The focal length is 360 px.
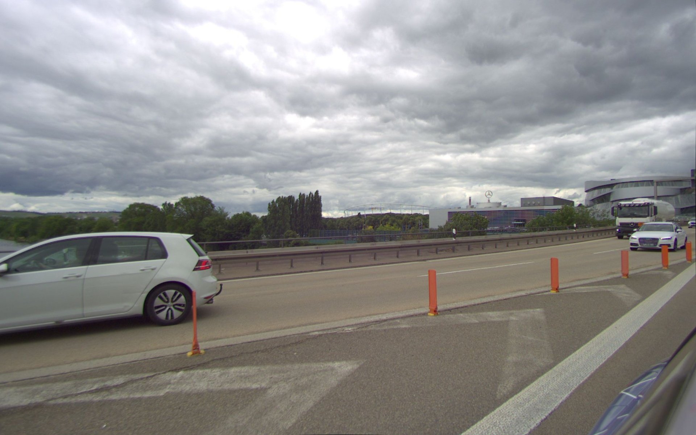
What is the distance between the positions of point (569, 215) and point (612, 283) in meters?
60.4

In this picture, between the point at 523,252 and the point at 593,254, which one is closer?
the point at 593,254

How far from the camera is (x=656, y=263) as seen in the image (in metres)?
11.8

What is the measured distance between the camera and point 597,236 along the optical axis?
2967 centimetres

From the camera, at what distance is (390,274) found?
1106 cm

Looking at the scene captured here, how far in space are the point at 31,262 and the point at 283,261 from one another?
393 inches

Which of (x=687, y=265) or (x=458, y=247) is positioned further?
(x=458, y=247)

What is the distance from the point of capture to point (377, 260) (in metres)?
15.4

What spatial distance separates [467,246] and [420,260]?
6516mm

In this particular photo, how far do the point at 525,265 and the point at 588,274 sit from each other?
254 cm

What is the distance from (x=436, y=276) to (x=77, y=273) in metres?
8.27

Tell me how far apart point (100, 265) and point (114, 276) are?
255mm

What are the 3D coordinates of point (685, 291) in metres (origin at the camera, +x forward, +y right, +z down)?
(7.41, 7.05, 1.54)

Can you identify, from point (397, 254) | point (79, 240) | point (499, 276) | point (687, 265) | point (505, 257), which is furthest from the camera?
point (397, 254)

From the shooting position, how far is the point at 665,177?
57.4 meters

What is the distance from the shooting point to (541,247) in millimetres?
20922

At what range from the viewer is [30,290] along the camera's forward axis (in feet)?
15.6

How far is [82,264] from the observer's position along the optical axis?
5126 millimetres

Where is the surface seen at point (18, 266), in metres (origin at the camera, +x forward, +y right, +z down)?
(5.01, -4.52, 0.71)

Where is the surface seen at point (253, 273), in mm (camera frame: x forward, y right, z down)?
(12247, -3074, 1981)

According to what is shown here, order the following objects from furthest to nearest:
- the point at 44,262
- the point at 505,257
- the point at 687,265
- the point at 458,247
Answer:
1. the point at 458,247
2. the point at 505,257
3. the point at 687,265
4. the point at 44,262

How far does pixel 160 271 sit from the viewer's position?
5.48 meters

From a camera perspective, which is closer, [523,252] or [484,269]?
[484,269]
